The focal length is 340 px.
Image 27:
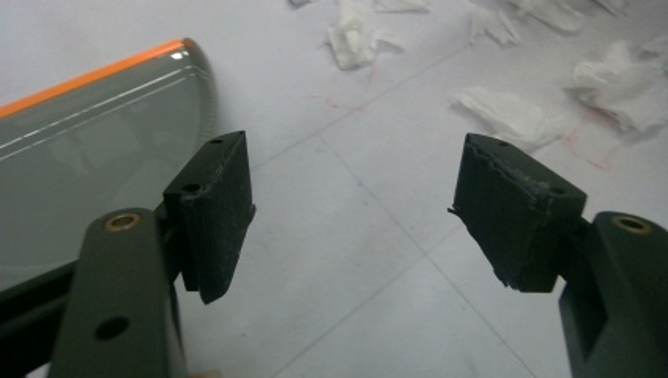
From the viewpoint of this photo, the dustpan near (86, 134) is 0.20 m away.
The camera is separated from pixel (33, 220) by 0.17 m.
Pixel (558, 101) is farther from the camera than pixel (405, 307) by 0.06 m.
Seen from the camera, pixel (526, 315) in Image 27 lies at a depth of 0.16 m.
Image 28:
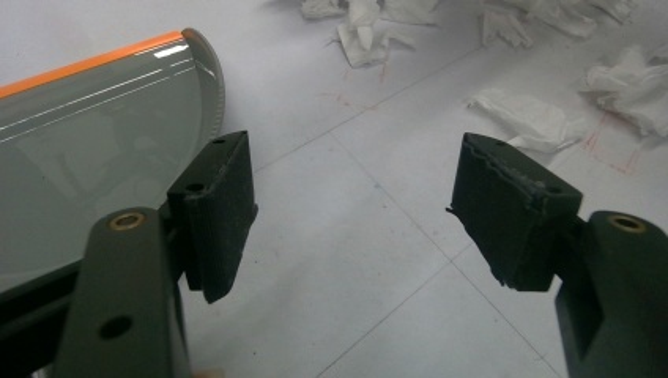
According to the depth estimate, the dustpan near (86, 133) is 0.18 m from the camera.
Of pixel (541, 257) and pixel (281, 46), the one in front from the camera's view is pixel (541, 257).
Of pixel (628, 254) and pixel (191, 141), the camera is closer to pixel (628, 254).
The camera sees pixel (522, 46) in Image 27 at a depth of 0.24 m.
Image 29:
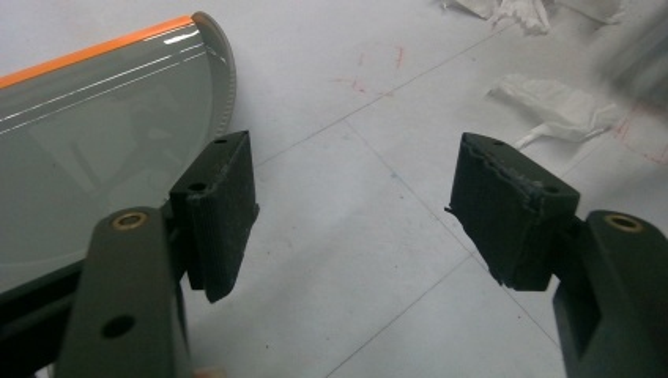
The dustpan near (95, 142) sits 0.17 m from the camera.
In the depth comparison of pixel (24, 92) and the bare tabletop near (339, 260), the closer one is the bare tabletop near (339, 260).
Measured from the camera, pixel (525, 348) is 0.13 m away.
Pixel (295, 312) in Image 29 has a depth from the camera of 0.13 m.
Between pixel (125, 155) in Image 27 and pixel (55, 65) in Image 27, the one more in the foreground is pixel (125, 155) in Image 27.
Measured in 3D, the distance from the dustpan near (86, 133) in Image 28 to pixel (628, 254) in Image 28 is 0.22 m.
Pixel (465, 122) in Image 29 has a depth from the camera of 0.19 m.
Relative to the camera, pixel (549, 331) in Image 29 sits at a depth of 0.13 m.
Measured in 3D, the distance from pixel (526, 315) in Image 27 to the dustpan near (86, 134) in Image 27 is 0.25 m.
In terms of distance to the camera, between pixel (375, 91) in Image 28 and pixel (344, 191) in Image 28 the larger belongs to pixel (375, 91) in Image 28.
